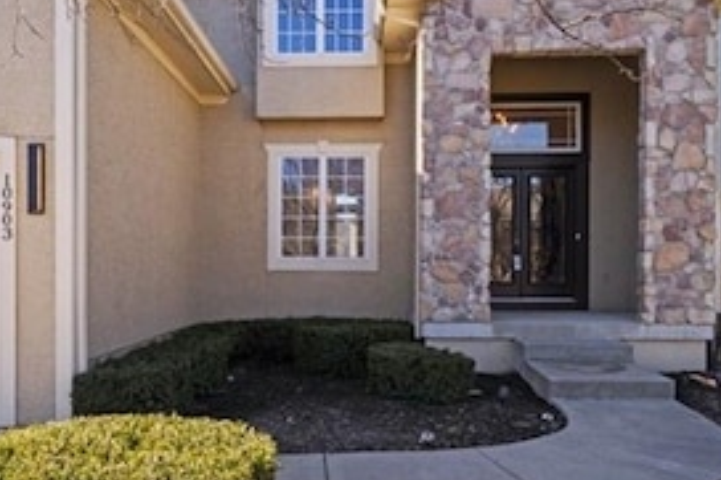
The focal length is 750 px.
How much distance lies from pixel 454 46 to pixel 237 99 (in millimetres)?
3965

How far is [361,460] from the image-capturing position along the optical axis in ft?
19.8

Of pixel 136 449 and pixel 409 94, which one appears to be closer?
pixel 136 449

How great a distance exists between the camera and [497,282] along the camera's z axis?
12.2 m

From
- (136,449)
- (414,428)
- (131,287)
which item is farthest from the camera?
(131,287)

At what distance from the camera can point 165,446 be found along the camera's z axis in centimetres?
318

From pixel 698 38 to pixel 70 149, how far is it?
294 inches

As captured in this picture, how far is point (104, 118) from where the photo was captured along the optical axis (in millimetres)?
7871

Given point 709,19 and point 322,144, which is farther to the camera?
point 322,144

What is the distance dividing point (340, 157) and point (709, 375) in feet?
19.8

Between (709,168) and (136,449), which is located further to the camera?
(709,168)

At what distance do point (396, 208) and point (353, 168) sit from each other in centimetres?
93

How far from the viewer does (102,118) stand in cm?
780

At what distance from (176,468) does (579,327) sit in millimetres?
7488

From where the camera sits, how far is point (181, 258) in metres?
11.0

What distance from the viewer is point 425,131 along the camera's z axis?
376 inches

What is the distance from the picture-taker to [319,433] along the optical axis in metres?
6.94

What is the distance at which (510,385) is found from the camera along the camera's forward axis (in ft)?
29.3

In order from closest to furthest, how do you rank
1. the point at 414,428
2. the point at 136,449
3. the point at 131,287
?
the point at 136,449
the point at 414,428
the point at 131,287

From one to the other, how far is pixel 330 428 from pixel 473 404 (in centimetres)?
175

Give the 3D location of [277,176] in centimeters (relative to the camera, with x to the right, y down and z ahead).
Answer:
(-137, -100, 1192)

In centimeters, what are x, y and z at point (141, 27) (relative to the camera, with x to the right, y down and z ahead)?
(-261, -250, 880)

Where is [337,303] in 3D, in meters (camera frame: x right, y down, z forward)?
(-0.39, 1.03, 11.83)
